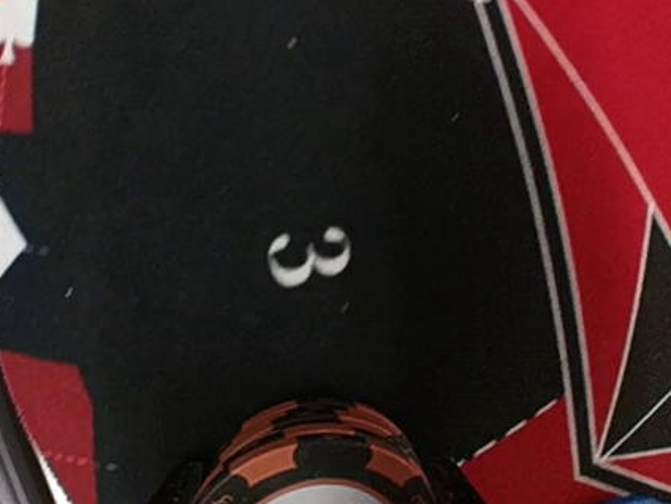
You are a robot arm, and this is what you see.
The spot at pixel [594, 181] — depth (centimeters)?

The camera is 9.8 cm from the spot at pixel [594, 181].

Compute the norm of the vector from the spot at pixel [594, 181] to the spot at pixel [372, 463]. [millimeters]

Roughly 68 mm in a straight line.

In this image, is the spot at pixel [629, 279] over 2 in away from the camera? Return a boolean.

True

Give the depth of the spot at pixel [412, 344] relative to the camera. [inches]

3.9 in, roughly.

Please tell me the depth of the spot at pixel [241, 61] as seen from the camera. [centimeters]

8.6 cm, roughly.

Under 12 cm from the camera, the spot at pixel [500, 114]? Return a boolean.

True

